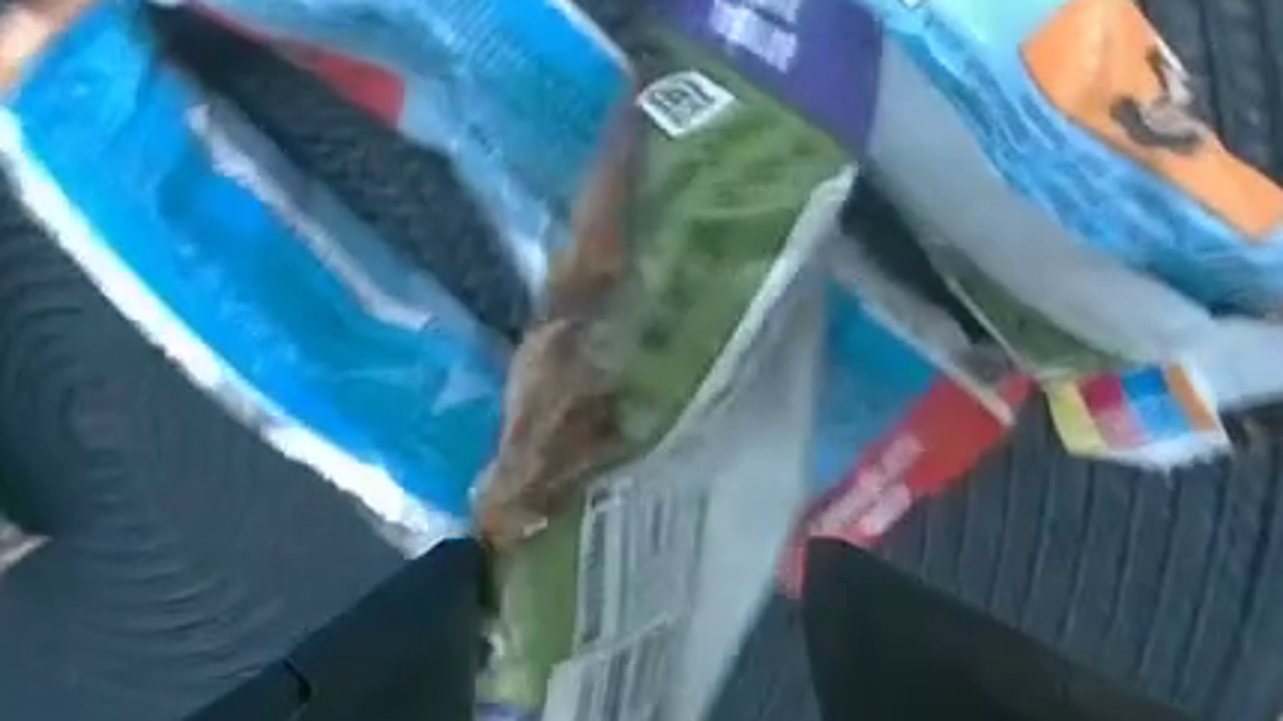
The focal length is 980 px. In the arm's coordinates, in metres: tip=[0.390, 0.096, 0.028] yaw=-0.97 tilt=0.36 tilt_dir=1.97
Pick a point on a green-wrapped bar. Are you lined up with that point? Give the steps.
Green-wrapped bar: pixel (668, 375)
Spot straight below the gripper: (647, 574)
Offset right in the picture: about 0.003 m
Offset up in the picture: about 0.025 m
Picture right, in the arm's axes = (cos(yaw), sin(yaw)) = (cos(-0.97), sin(-0.97)) = (0.565, -0.825)
Picture up, in the arm's axes = (-sin(yaw), cos(yaw)) = (0.825, 0.565)
Move = offset right * picture right + offset up * picture up = 0.003 * (0.565, -0.825) + 0.025 * (0.825, 0.565) = (0.022, 0.012) m
New position = tip + move = (0.390, 0.096) + (0.022, 0.012) = (0.412, 0.108) m
Length of the move = sqrt(0.022^2 + 0.012^2) = 0.025 m
Lined up (within 0.02 m)? 0.025 >= 0.02, so no
